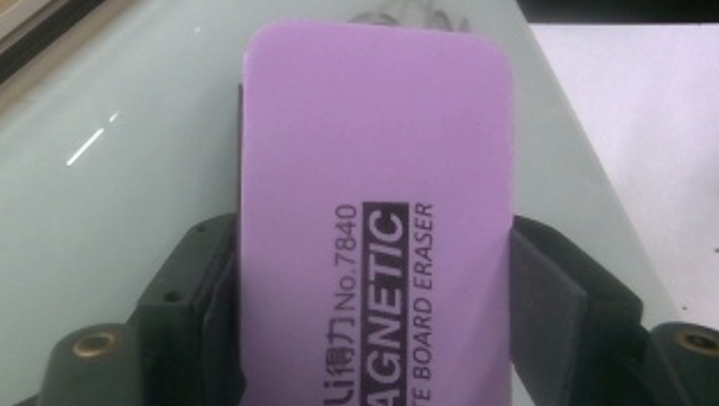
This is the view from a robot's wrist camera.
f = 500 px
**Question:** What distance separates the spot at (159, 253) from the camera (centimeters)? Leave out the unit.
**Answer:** 8.8

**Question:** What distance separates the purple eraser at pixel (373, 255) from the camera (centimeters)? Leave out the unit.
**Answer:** 7.9

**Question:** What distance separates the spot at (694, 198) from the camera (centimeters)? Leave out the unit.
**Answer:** 34.5

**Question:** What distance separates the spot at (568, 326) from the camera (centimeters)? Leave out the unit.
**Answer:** 7.1

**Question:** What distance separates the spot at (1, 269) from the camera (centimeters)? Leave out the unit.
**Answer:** 7.9

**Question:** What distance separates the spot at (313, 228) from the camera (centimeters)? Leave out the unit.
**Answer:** 7.8

